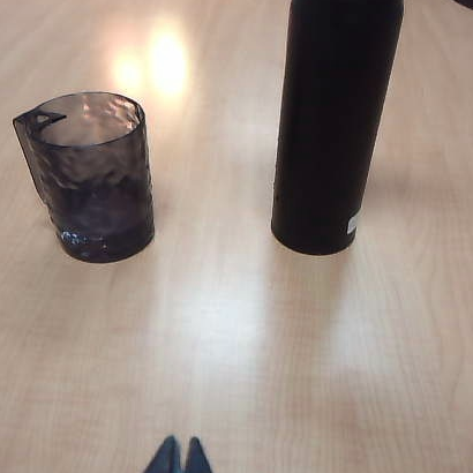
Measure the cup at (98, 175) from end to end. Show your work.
Physical span ≈ 11.9 cm
Edges: (69, 94), (128, 256)
Span in pixels = √((128 − 69)² + (256 − 94)²) = 172 px
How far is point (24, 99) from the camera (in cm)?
57.1
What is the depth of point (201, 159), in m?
0.481
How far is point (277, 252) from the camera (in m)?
0.385
